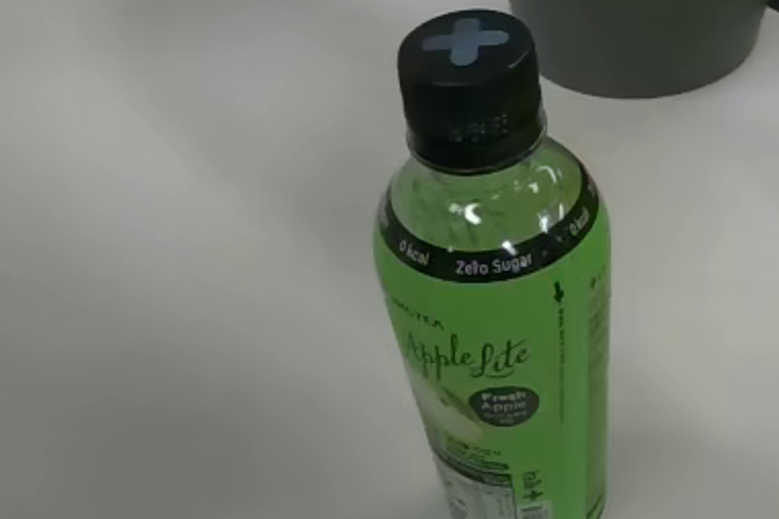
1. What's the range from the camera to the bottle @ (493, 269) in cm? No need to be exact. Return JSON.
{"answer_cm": 19}
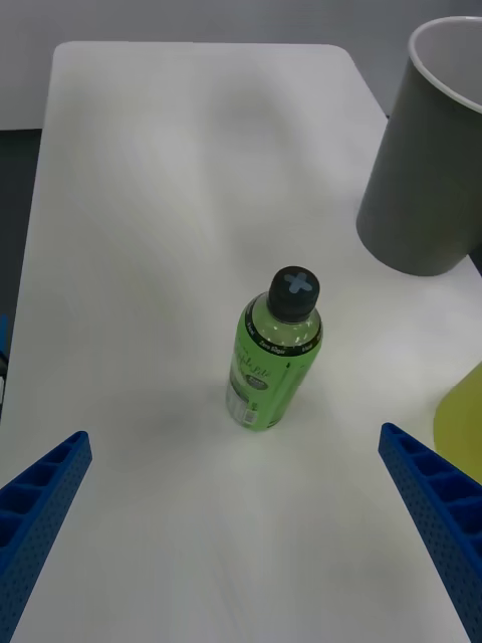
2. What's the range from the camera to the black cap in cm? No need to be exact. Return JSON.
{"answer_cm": 24}
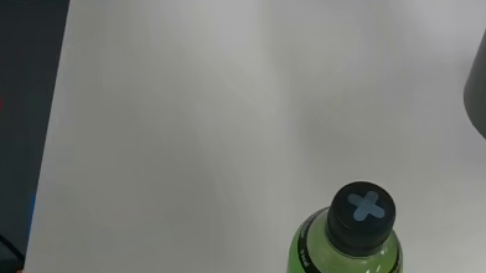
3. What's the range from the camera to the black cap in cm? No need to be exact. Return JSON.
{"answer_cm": 22}
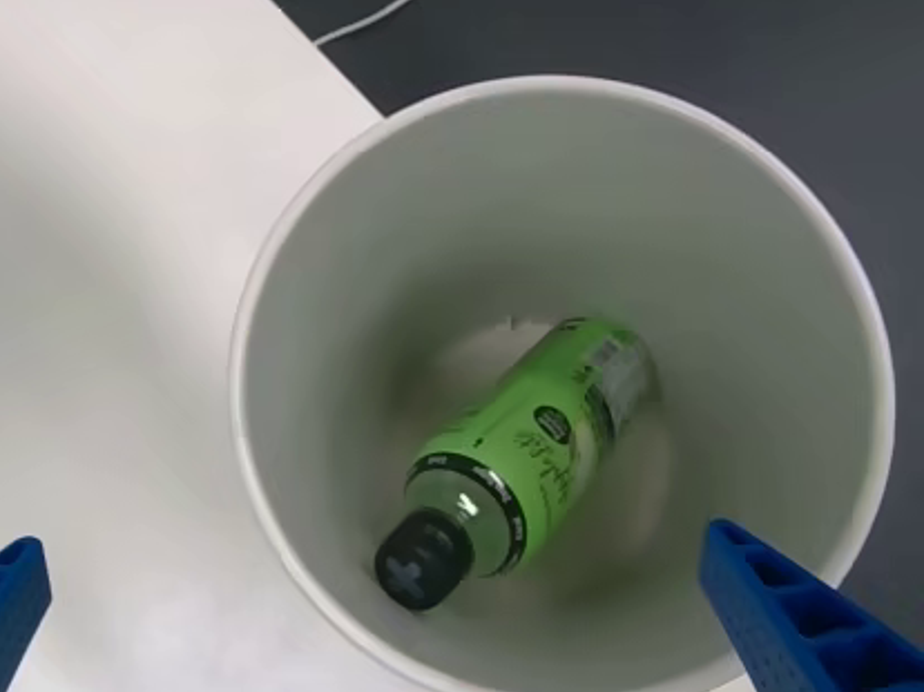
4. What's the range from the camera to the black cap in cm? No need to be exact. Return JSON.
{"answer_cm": 31}
